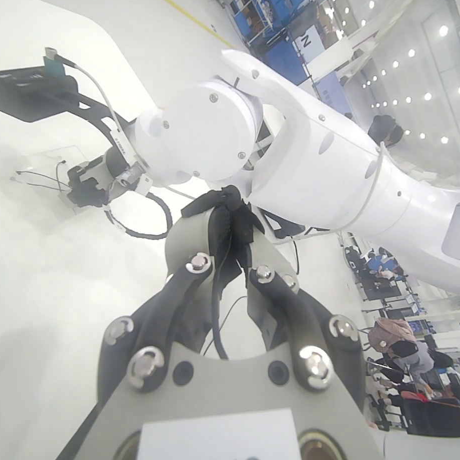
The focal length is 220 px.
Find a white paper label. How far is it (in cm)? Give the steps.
Pixel: (249, 446)
Opposite edges: (140, 444), (297, 444)
Size in the image = 297 − 140 = 157 px
Physical size ≈ 3.4 cm
Distance from the camera = focal length × physical size ÷ size in the image = 220 × 3.4 ÷ 157 = 4.8 cm
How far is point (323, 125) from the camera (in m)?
0.161
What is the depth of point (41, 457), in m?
0.221
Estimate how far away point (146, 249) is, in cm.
41.2
